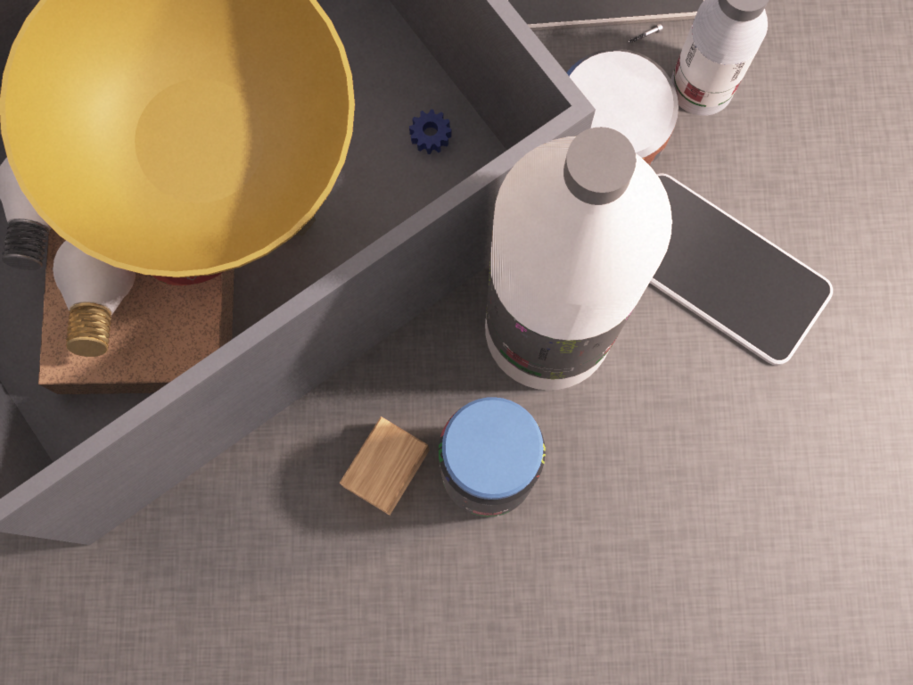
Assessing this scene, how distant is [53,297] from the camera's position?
0.758m

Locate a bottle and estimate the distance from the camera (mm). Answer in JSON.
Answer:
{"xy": [571, 255], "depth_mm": 534}

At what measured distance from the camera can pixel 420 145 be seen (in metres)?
0.811

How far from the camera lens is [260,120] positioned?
0.699m

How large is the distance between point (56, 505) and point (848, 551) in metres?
0.500

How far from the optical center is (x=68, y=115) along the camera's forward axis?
0.671 meters

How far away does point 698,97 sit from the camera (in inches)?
31.59

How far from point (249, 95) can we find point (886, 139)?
0.453 m

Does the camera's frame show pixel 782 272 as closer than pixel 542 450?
No

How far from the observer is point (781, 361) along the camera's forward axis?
780 millimetres

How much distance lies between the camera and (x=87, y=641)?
75.0 cm

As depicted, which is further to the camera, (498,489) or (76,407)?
(76,407)

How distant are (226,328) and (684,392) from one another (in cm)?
31.4

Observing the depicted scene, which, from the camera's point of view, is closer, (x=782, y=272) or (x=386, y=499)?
(x=386, y=499)

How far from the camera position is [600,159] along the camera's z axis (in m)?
0.491

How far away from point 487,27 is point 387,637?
1.288 ft

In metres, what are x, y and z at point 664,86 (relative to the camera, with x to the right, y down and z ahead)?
(0.145, -0.178, 0.796)

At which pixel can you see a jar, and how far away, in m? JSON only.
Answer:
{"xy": [490, 456], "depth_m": 0.650}

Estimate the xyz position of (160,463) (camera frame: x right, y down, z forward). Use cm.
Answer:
(-18.1, 7.4, 70.2)
